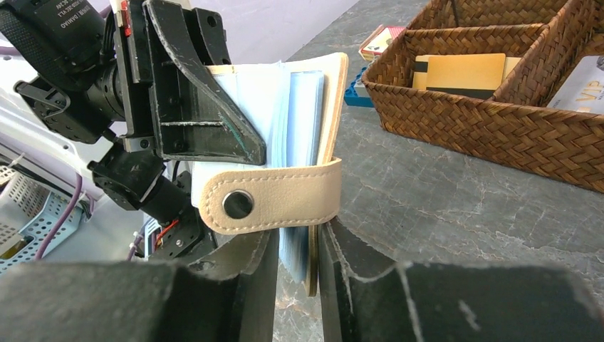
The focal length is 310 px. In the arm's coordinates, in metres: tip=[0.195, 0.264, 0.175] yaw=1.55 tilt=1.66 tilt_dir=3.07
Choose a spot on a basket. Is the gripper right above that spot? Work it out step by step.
Basket: at (445, 13)
Going straight down, the gripper lands at: (297, 206)
Offset right in the image ≈ 0.159 m
Offset up in the image ≈ 0.333 m
Image right, in the arm's axes = (cos(yaw), sin(yaw)) = (cos(1.55), sin(1.55)) = (0.021, 1.000)
Image up, in the arm's axes = (-sin(yaw), cos(yaw)) = (-1.000, 0.021)
Move = offset right * image right + offset up * image up = 0.159 * (0.021, 1.000) + 0.333 * (-1.000, 0.021) = (-0.330, 0.166) m
New position = tip + move = (0.195, 0.264) + (-0.330, 0.166) = (-0.135, 0.430) m
Distance to move = sqrt((-0.330)^2 + 0.166^2) = 0.369 m
Lined up (within 0.02 m)? 0.369 >= 0.02, so no
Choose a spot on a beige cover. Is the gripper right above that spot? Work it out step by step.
Beige cover: at (294, 192)
Going straight down, the gripper lands at: (297, 206)
Offset right in the image ≈ 0.020 m
Offset up in the image ≈ -0.026 m (measured in the arm's xy plane; from this camera angle, the point appears above the landing spot)
Image right, in the arm's axes = (cos(yaw), sin(yaw)) = (cos(1.55), sin(1.55)) = (0.021, 1.000)
Image up, in the arm's axes = (-sin(yaw), cos(yaw)) = (-1.000, 0.021)
Move = offset right * image right + offset up * image up = 0.020 * (0.021, 1.000) + (-0.026) * (-1.000, 0.021) = (0.026, 0.019) m
New position = tip + move = (0.195, 0.264) + (0.026, 0.019) = (0.221, 0.283) m
Distance to move = sqrt(0.026^2 + 0.019^2) = 0.032 m
Lined up (within 0.02 m)? 0.032 >= 0.02, so no
